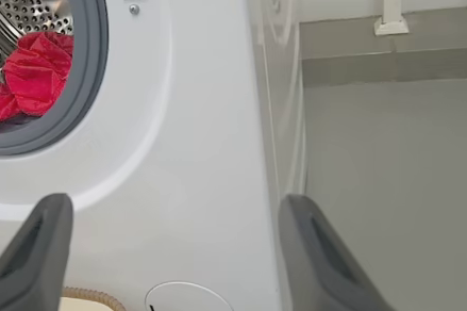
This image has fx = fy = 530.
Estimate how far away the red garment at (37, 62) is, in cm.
59.3
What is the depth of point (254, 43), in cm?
40.7
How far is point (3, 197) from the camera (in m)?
0.591
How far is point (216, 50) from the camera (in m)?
0.411
